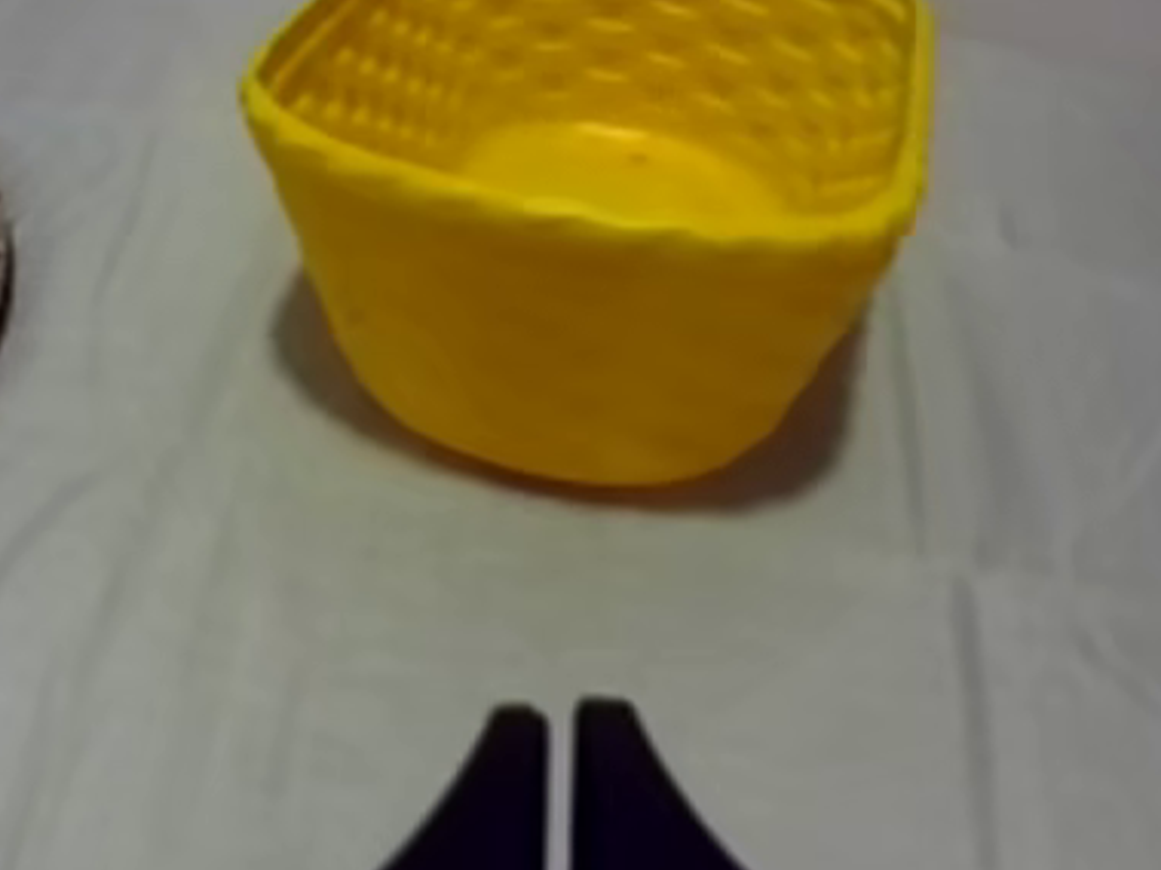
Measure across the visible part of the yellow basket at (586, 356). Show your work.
Real span ≈ 15.4 cm
Edge pixels: (289, 215), (914, 215)
Apparent span = 914 - 289 = 625 px
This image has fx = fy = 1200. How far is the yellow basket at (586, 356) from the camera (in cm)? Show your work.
Distance from the camera = focal length * real span / apparent span = 1200 * 15.4 / 625 = 29.6 cm
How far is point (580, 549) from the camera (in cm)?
33.1
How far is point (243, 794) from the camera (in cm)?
27.0
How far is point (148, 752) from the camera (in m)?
0.273
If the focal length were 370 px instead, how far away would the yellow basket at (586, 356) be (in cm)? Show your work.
Distance from the camera = focal length * real span / apparent span = 370 * 15.4 / 625 = 9.1 cm
